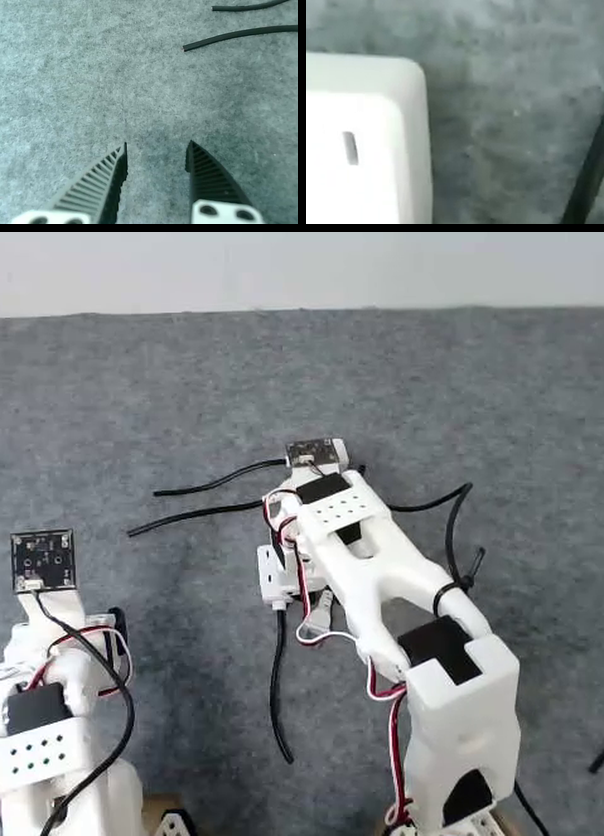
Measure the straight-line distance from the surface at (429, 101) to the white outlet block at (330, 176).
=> 2.8 centimeters
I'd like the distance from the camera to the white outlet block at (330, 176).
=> 10.4 centimeters
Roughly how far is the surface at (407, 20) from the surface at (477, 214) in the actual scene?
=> 5.1 centimeters
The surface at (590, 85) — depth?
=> 11.0 centimeters
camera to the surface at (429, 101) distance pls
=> 11.9 centimeters
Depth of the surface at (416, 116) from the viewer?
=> 10.6 centimeters
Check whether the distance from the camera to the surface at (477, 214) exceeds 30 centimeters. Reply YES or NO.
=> NO
